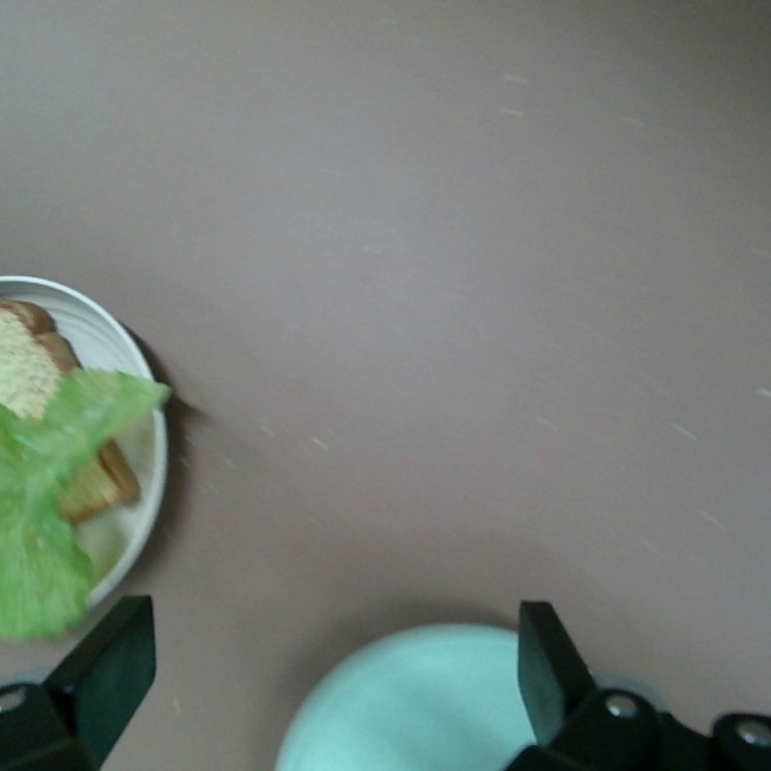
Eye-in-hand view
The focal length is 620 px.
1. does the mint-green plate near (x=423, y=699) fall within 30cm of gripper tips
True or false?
true
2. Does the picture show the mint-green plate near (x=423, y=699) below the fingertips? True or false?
true
